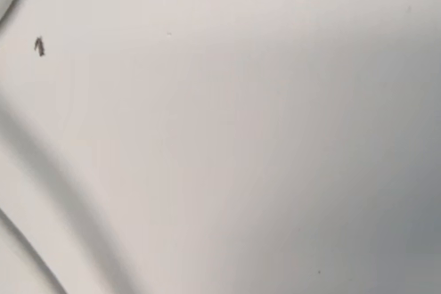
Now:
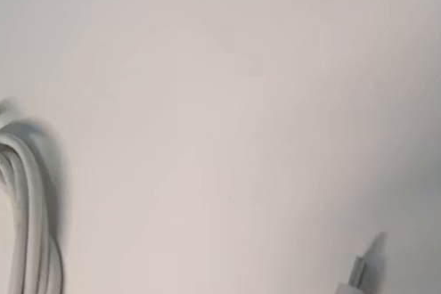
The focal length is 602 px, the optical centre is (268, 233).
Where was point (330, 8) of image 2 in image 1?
out of view
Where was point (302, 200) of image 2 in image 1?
out of view
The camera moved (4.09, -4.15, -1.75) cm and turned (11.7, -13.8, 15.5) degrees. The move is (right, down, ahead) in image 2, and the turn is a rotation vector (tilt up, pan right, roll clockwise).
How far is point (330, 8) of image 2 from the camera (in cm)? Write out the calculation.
Match in image 1: out of view, so can't triangulate
Estimated depth ≈ 17.9 cm
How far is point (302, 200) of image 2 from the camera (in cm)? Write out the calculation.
Match in image 1: out of view, so can't triangulate
Estimated depth ≈ 17.4 cm
